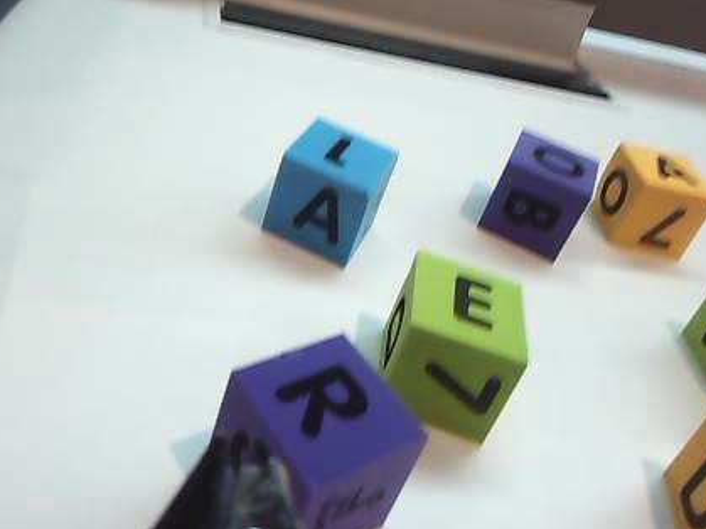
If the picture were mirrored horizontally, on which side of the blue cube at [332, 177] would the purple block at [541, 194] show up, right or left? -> Left.
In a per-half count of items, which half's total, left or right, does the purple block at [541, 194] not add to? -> Left.
